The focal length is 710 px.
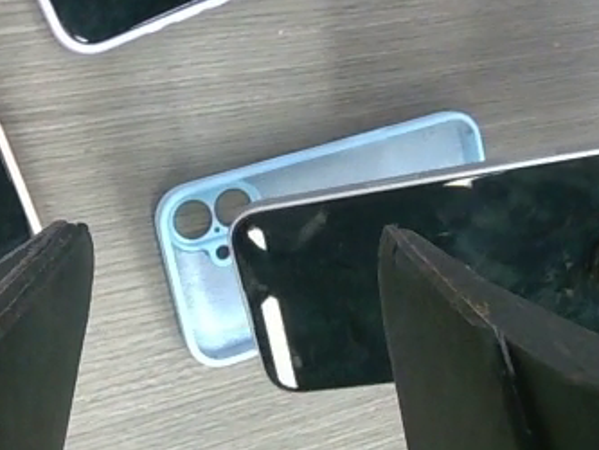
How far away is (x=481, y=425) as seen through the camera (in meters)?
0.094

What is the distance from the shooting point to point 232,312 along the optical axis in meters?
0.295

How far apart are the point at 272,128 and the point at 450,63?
0.303 feet

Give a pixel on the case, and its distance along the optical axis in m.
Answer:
(205, 290), 0.290 m

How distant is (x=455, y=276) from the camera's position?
0.381 feet

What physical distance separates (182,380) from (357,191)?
126 millimetres

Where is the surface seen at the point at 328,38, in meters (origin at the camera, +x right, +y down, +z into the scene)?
(0.012, -0.080, 0.298)

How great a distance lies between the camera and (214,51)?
279 mm

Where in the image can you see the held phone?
(482,263)

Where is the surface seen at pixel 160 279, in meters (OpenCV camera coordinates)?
(-0.056, 0.022, 0.285)

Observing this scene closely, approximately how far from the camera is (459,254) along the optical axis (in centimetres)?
22.1

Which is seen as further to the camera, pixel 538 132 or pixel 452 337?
pixel 538 132

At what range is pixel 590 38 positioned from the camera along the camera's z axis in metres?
0.354

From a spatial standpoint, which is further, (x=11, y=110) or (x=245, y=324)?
(x=245, y=324)

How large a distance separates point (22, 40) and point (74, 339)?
0.156 meters

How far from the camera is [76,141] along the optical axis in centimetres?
26.3

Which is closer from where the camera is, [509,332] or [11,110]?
[509,332]

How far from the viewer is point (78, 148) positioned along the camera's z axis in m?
0.263

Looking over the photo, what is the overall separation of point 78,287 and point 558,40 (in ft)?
0.942
